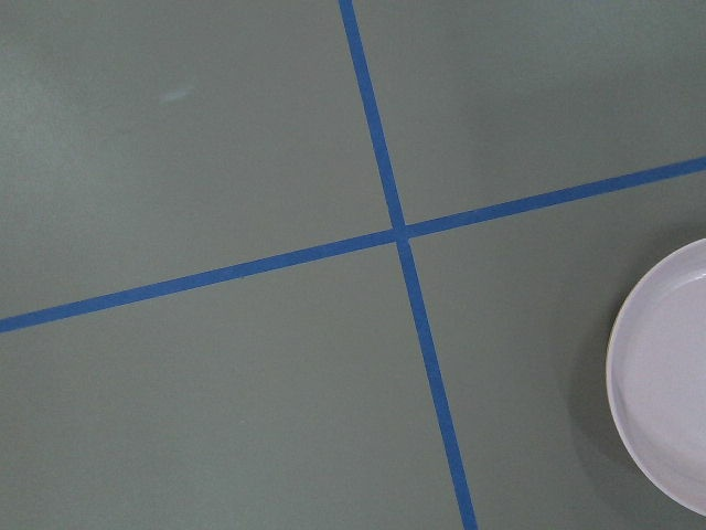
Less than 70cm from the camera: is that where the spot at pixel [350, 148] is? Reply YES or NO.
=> YES.
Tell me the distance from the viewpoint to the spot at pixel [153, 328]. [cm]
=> 38.7cm.
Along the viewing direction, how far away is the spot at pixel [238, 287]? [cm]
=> 38.7cm.
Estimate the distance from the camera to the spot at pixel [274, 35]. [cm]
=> 39.6cm.
